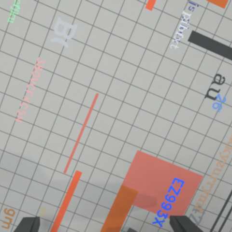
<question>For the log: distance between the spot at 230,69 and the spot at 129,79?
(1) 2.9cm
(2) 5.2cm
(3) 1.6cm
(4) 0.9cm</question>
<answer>2</answer>
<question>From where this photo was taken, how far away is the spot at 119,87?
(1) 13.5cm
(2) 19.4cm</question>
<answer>1</answer>
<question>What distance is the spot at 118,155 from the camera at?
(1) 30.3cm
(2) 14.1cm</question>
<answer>2</answer>
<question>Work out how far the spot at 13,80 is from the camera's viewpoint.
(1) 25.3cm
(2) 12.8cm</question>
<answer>2</answer>
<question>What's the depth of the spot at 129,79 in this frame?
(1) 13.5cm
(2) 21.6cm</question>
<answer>1</answer>
